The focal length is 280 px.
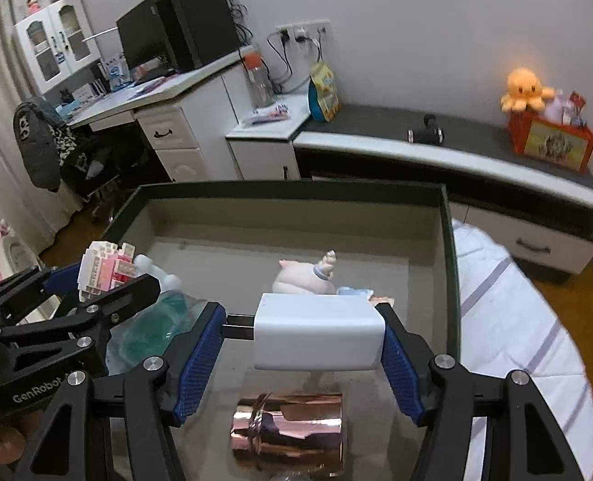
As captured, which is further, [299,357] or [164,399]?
[299,357]

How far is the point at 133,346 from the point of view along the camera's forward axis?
0.453 feet

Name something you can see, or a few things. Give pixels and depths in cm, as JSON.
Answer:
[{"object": "dark-rimmed box", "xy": [450, 270], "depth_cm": 13.9}, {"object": "shiny copper-coloured cup", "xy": [290, 432], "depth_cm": 10.4}, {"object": "white charger block", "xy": [317, 333], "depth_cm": 9.6}, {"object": "small pale piglet-like figurine", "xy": [301, 278], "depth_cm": 16.4}]

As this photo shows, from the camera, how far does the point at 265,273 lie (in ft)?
0.728

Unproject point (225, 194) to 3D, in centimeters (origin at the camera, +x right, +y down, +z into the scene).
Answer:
(-6.1, -3.9, 23.5)

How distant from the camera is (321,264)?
16.6 centimetres

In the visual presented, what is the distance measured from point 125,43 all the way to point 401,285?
1.838m

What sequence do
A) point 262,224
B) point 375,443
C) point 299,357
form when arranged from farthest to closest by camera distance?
point 262,224 → point 375,443 → point 299,357

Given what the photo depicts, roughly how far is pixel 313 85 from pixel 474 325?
1016mm

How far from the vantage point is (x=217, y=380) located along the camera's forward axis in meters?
0.169

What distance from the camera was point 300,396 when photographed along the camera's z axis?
4.75 inches

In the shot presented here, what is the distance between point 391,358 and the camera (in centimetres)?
8.7

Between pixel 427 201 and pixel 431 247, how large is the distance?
0.037m

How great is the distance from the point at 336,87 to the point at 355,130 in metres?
0.298

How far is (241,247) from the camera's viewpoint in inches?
9.65

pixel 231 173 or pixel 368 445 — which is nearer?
pixel 368 445

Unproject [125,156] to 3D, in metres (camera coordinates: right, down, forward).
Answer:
(-1.076, -0.528, 1.479)

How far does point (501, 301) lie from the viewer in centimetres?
16.0
